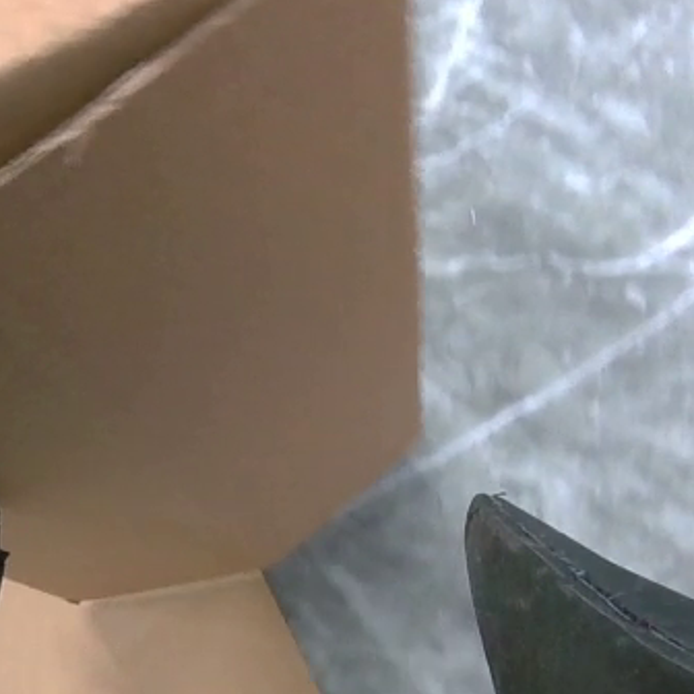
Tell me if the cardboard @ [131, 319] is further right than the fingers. no
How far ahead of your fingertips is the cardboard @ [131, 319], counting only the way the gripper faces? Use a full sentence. The remaining forward travel before the fingers are even with the cardboard @ [131, 319] is 5 mm.
